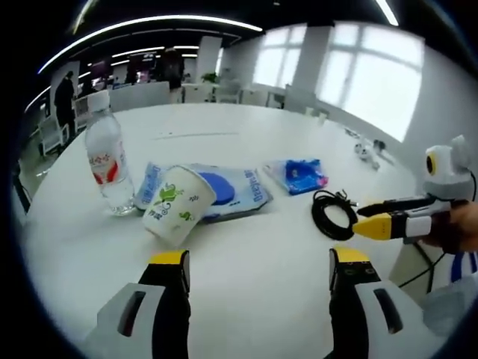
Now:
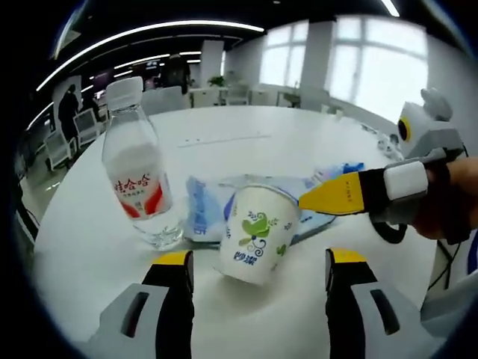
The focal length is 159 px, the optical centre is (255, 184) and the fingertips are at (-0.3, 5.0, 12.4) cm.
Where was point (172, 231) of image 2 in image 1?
[127, 201]
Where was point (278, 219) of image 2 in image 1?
[185, 191]
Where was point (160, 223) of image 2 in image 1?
[117, 191]
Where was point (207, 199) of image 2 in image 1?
[158, 180]
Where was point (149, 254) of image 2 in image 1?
[110, 218]
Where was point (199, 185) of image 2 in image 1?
[155, 169]
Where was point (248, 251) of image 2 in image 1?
[157, 210]
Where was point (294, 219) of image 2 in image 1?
[204, 195]
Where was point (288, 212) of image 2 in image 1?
[199, 189]
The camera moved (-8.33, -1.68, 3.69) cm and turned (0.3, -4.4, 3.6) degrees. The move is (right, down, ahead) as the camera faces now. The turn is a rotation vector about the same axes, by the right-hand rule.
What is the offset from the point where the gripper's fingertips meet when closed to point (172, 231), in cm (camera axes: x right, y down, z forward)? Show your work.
In image 1: (127, 201)
Lens distortion: too large to triangulate
Estimated depth ≈ 14.9 cm
Right of the camera ≈ -8.9 cm
Down from the camera ≈ 5.0 cm
From the fingertips = (right, down, depth) − fingertips = (-8.9, 5.0, 14.9) − (-0.3, 5.0, 12.4) = (-8.6, 0.0, 2.5) cm
Between the fingers? no
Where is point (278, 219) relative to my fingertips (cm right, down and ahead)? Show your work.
In image 1: (185, 191)
Lens distortion: too large to triangulate
Estimated depth ≈ 13.0 cm
Right of the camera = (x − centre x) × depth / focal length = (278 − 255) × 13.0 / 159 = 1.9 cm
Down from the camera = (y − centre y) × depth / focal length = (219 − 184) × 13.0 / 159 = 2.9 cm
From the fingertips = (right, down, depth) − fingertips = (1.9, 2.9, 13.0) − (-0.3, 5.0, 12.4) = (2.2, -2.1, 0.6) cm
Between the fingers? no
